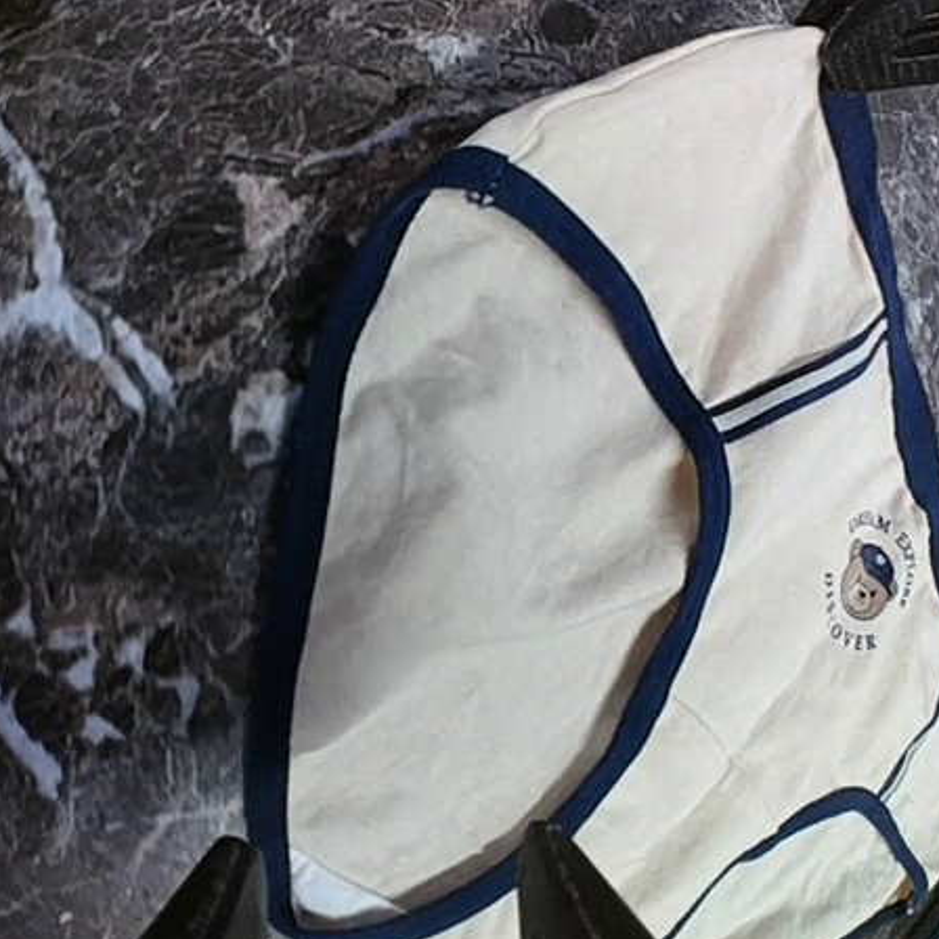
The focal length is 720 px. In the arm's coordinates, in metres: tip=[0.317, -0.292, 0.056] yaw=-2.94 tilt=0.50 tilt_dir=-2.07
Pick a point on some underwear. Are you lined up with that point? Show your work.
Underwear: pixel (619, 571)
Where the gripper would land: (326, 768)
Error right in the picture: about 0.063 m
Error up in the picture: about 0.033 m
Picture right, in the arm's axes = (cos(yaw), sin(yaw)) = (cos(-2.94), sin(-2.94)) = (-0.980, -0.200)
Picture up, in the arm's axes = (-sin(yaw), cos(yaw)) = (0.200, -0.980)
Move = error right * picture right + error up * picture up = 0.063 * (-0.980, -0.200) + 0.033 * (0.200, -0.980) = (-0.055, -0.045) m
Target = tip + move = (0.317, -0.292) + (-0.055, -0.045) = (0.262, -0.337) m
Distance to move = sqrt((-0.055)^2 + (-0.045)^2) = 0.071 m
Lined up (within 0.02 m)? 0.071 >= 0.02, so no
